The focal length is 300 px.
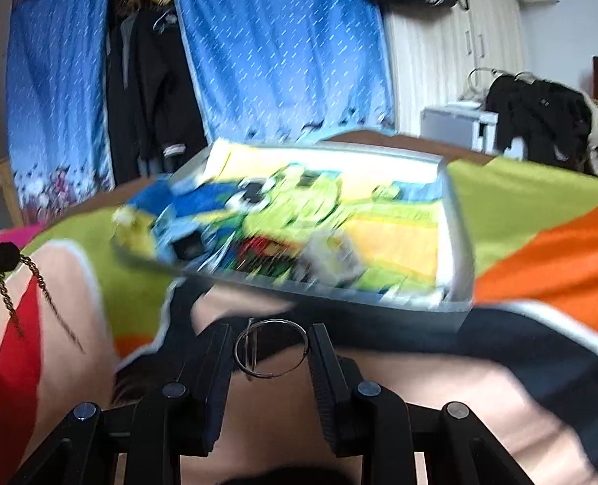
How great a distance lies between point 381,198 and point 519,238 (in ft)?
0.568

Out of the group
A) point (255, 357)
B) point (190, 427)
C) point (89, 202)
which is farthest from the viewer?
point (89, 202)

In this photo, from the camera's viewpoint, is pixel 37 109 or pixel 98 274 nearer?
pixel 98 274

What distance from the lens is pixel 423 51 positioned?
87.9cm

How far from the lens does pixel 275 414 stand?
0.611ft

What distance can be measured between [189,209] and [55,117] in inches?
42.64

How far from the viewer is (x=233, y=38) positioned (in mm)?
835

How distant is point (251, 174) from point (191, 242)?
0.600 feet

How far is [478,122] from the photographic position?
24.80 inches

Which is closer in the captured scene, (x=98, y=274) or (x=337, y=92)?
(x=98, y=274)

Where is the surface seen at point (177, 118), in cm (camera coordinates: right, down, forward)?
(-44.5, -47.6, 100.0)

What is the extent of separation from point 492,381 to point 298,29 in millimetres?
1056

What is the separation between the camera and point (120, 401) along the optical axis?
0.660 feet

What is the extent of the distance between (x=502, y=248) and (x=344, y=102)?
30.85 inches

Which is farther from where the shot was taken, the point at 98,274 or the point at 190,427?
the point at 98,274

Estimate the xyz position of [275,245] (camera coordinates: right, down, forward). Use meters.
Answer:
(-0.021, 0.003, 0.266)

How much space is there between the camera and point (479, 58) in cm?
86.3

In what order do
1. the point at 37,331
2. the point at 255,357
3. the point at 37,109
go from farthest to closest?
the point at 37,109, the point at 37,331, the point at 255,357

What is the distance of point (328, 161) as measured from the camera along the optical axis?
1.356ft

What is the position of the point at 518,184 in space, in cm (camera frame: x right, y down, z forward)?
(33.1, -9.0, 35.7)

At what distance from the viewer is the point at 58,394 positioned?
194 mm

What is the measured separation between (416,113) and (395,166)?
78.2 centimetres

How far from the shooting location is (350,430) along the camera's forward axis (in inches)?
2.65
